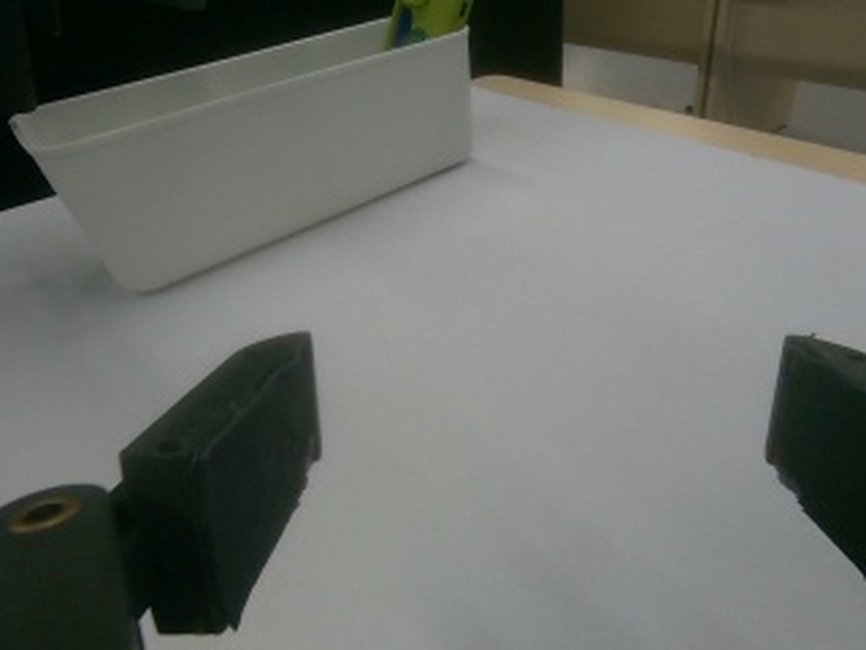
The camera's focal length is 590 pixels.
How long is the white bin, as best you can tell?
256 millimeters
